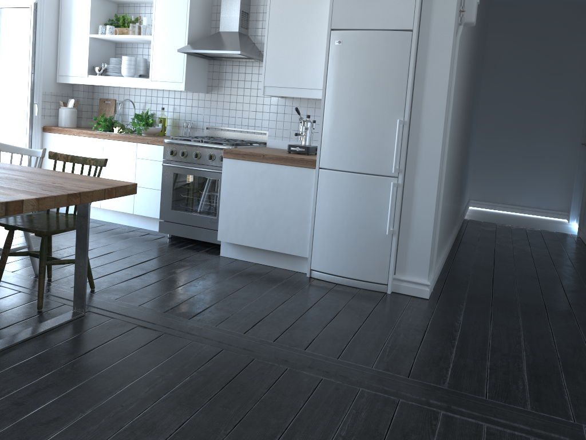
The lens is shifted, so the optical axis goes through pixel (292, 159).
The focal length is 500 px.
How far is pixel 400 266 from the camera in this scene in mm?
3545

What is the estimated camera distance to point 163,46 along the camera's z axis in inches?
185

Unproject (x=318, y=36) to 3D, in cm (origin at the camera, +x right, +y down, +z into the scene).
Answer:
(20, -97, 396)

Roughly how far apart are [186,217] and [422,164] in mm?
2068

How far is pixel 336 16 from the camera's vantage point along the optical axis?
11.7 feet

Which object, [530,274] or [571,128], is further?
[571,128]

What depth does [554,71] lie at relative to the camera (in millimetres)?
7388

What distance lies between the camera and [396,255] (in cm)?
359

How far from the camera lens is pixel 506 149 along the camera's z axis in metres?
7.68

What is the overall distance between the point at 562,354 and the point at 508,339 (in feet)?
0.91

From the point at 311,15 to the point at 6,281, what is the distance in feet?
9.29

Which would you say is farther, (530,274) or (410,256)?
(530,274)

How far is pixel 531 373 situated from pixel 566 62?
6.09 m

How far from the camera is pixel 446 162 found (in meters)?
3.57

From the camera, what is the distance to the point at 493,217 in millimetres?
7255

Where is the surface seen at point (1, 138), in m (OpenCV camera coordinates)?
(-8.48, -0.61, 14.66)

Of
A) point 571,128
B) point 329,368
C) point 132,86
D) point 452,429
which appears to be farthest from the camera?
point 571,128

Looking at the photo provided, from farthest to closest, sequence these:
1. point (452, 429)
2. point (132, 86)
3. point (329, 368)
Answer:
point (132, 86) > point (329, 368) > point (452, 429)

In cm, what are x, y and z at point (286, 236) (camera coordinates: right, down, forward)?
(-5, 58, 380)

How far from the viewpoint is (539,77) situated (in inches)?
294

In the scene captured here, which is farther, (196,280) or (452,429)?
(196,280)

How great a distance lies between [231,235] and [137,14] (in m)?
2.71

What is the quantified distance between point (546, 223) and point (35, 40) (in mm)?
6796
